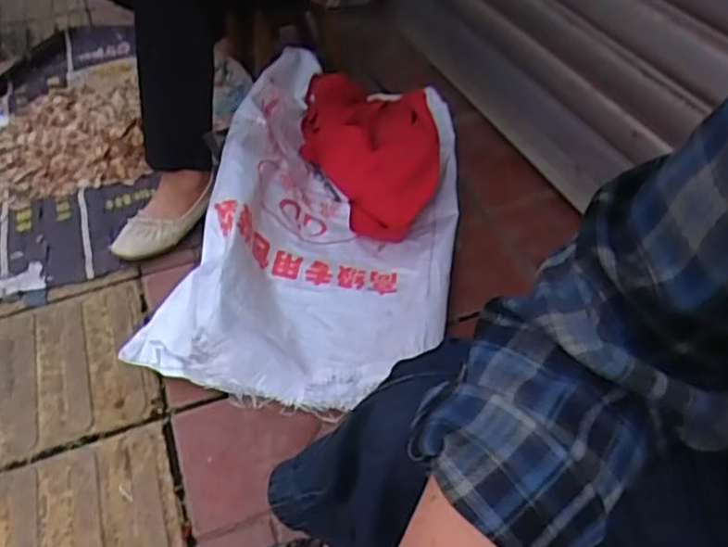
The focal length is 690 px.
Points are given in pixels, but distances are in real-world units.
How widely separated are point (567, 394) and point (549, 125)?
0.975m

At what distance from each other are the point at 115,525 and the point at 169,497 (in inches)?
2.82

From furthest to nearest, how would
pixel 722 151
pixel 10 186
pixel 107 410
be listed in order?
pixel 10 186, pixel 107 410, pixel 722 151

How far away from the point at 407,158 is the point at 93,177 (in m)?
0.637

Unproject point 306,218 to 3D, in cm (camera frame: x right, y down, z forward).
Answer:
(-10.5, -10.0, 125.2)

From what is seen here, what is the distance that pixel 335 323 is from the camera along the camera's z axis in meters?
1.060

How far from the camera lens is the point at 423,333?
104.7 cm

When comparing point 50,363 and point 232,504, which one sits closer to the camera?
point 232,504

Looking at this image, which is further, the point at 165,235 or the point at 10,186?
the point at 10,186

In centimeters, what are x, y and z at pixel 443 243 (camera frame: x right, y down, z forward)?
(13.7, -5.2, 119.9)

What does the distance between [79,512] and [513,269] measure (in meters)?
0.755

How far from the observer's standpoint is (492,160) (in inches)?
53.82

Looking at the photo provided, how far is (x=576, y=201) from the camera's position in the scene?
130.7 cm

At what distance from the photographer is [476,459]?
305 mm

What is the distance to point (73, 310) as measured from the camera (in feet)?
3.737

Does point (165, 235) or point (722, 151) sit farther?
point (165, 235)

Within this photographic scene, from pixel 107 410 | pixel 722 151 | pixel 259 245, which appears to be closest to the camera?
pixel 722 151

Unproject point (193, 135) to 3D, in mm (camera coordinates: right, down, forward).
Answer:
(-305, -246, 1236)

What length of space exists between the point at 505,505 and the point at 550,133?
3.352 ft

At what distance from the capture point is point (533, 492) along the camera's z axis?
30.3 centimetres

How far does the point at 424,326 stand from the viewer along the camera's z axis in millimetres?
1057

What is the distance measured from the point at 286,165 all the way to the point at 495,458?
1.067m

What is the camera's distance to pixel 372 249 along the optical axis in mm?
1215
